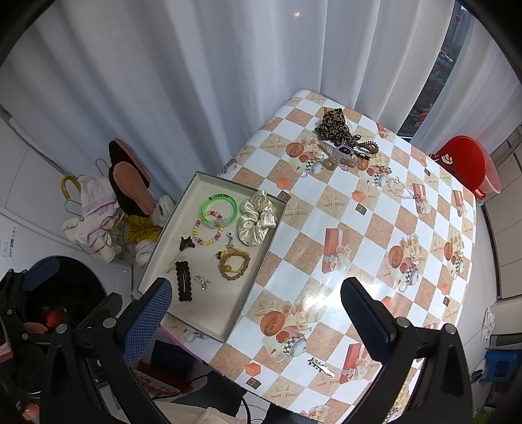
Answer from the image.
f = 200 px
* **gripper opening for the cream dotted scrunchie (inches):** 2.7
* **distance between the black hair clip at (182, 267) and the cream dotted scrunchie at (258, 217) (inches):** 7.2
* **the cream dotted scrunchie major axis length (inches):** 3.9
